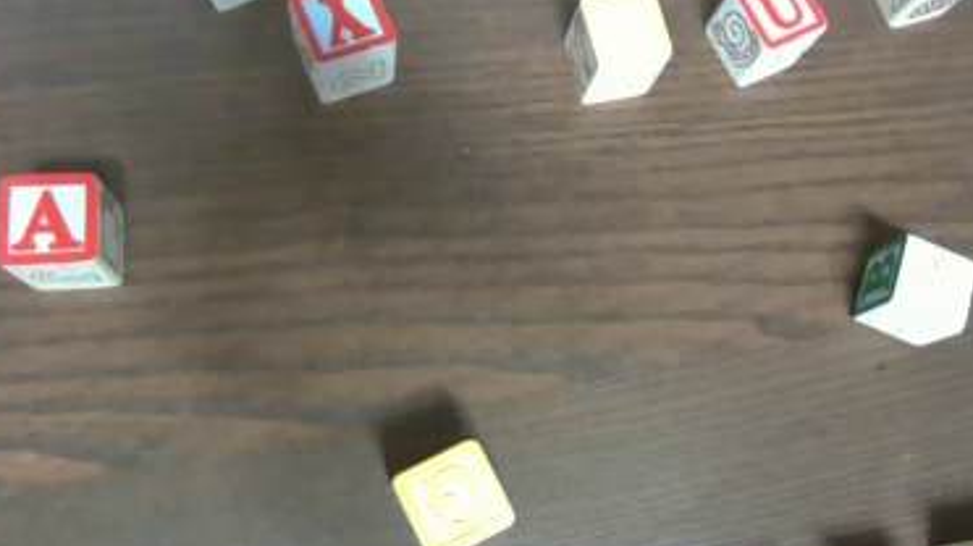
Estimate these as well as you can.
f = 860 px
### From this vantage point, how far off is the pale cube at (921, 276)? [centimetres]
31.4 cm

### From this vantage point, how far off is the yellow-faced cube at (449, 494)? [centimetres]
27.0 cm

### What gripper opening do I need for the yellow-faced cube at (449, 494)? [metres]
0.030 m

